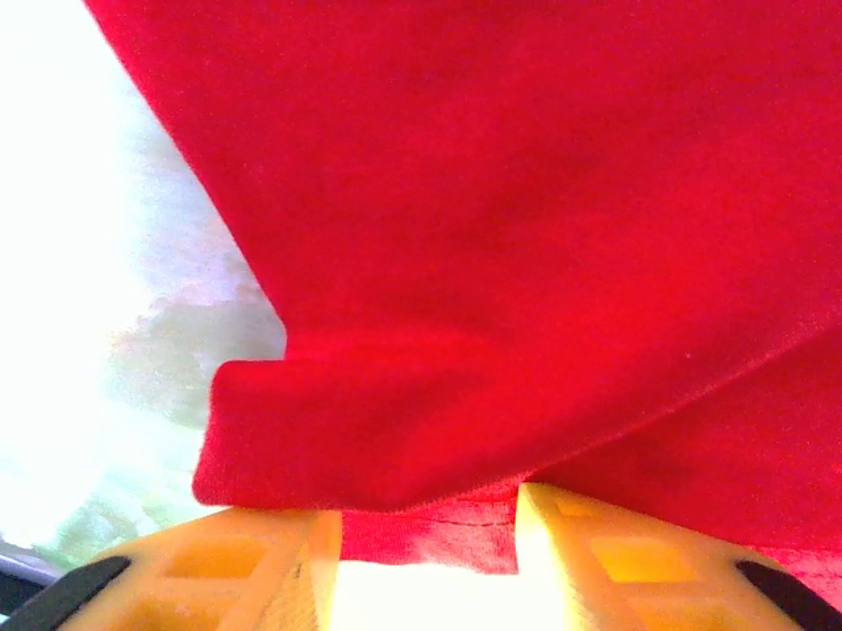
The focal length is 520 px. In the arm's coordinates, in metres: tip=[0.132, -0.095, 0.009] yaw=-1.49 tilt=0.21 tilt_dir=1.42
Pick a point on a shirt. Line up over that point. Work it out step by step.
Shirt: at (526, 197)
Where the gripper would land: (426, 476)
Gap right in the picture ~ 0.013 m
Gap up in the picture ~ 0.052 m
Picture right, in the arm's axes = (cos(yaw), sin(yaw)) = (cos(-1.49), sin(-1.49)) = (0.081, -0.997)
Picture up, in the arm's axes = (-sin(yaw), cos(yaw)) = (0.997, 0.081)
Move = gap right * picture right + gap up * picture up = 0.013 * (0.081, -0.997) + 0.052 * (0.997, 0.081) = (0.053, -0.009) m
Target = tip + move = (0.132, -0.095) + (0.053, -0.009) = (0.185, -0.104) m
Distance to move = sqrt(0.053**2 + (-0.009)**2) = 0.054 m
Lined up to begin with (within 0.02 m)? 0.054 >= 0.02, so no
